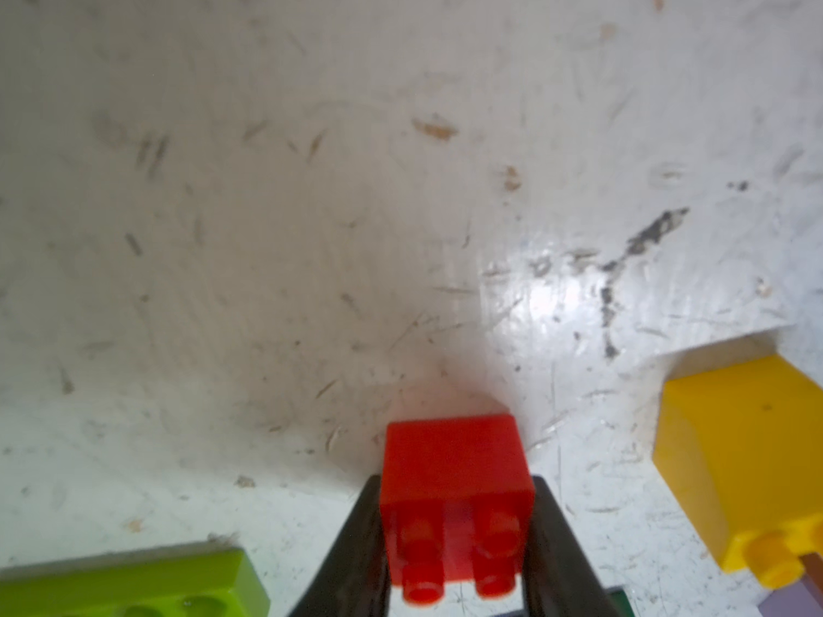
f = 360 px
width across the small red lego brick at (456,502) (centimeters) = 3.1
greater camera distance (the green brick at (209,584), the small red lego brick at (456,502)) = green brick
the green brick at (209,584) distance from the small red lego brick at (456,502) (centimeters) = 7.7
